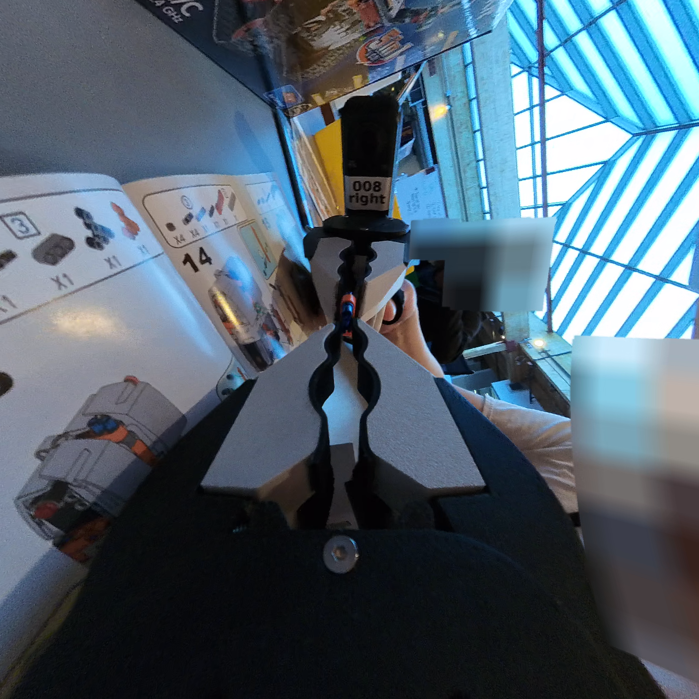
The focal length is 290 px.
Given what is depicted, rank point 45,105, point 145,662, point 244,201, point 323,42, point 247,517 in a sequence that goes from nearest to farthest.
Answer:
point 145,662 → point 247,517 → point 45,105 → point 244,201 → point 323,42

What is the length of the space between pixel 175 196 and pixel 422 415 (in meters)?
0.118

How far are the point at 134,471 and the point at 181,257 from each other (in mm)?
77

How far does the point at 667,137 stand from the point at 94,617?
25.968 feet

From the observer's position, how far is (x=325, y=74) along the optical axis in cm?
25.1

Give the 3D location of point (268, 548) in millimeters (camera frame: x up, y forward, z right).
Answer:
(-35, 51, -14)

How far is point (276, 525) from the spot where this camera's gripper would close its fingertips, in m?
0.108

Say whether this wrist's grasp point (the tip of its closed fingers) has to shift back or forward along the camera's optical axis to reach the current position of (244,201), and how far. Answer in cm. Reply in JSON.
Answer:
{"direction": "forward", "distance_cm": 2.2}

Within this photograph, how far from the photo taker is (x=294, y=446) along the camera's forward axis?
0.073 metres

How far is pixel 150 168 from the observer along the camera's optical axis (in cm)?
11.3

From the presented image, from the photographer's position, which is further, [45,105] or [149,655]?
[45,105]

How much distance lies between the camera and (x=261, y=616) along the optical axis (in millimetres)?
43

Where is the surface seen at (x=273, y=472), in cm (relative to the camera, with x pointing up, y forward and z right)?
(-2.8, 6.7, -1.7)

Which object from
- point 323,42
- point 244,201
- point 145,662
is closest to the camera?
point 145,662

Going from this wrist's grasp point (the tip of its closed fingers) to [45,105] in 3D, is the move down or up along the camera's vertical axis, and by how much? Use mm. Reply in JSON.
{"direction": "up", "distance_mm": 53}

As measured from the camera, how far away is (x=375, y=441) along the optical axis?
75 mm

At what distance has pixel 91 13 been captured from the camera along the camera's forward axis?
0.105 m

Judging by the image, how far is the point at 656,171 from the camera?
16.390 ft

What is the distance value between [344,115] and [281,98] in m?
0.108

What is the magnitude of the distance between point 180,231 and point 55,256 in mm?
57

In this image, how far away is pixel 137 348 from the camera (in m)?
0.071

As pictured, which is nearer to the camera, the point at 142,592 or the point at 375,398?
the point at 142,592

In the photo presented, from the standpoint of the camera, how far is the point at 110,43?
0.359 feet

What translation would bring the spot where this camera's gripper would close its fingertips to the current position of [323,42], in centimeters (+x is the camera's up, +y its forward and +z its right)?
(19.8, 5.0, -1.8)

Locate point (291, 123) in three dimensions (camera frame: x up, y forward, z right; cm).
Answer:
(25.9, 33.6, -6.6)

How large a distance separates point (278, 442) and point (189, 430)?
2.5cm

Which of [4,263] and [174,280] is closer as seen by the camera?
[4,263]
